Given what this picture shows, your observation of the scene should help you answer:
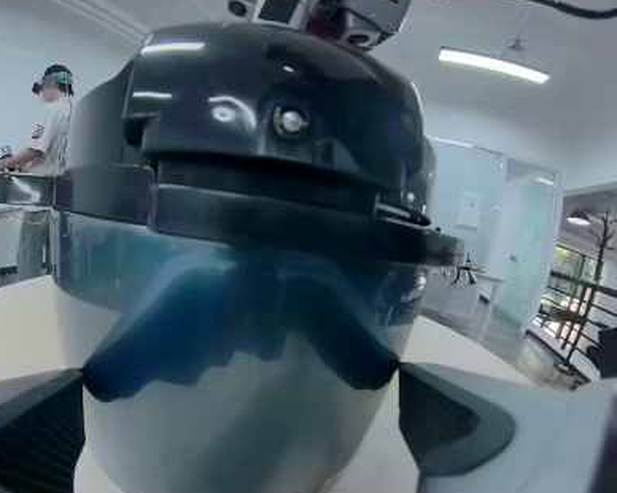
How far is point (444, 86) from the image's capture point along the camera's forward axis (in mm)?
3297

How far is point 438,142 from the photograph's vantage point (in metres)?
3.433

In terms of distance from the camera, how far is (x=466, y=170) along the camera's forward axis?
334.9 centimetres

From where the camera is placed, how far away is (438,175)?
11.362ft

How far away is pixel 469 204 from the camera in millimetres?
3361

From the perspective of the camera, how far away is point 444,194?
3.452m
